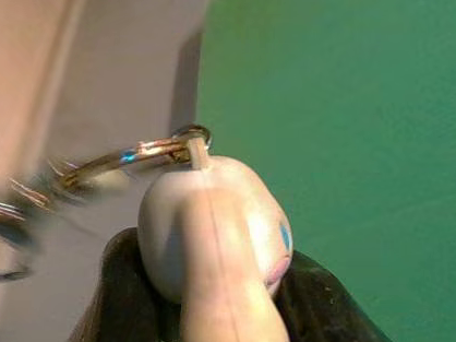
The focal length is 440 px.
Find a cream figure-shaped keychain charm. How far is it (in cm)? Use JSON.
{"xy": [220, 269], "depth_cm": 6.5}
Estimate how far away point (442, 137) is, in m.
0.211
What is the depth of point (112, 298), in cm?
7.0
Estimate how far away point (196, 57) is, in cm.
49.1
